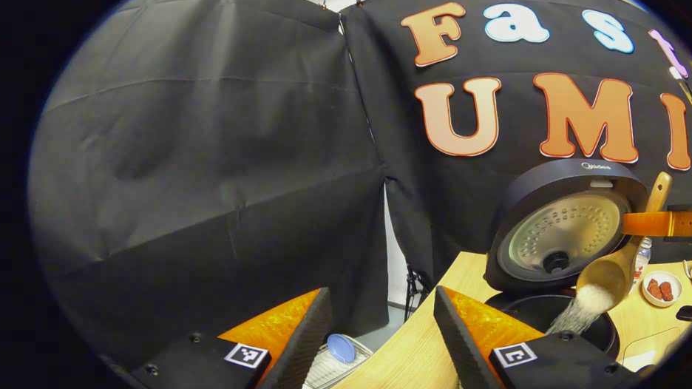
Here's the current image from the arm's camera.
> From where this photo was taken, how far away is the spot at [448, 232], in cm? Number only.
96.4
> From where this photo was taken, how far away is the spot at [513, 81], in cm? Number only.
54.2
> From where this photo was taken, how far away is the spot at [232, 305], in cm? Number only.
53.7
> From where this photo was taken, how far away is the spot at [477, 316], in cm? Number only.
9.1
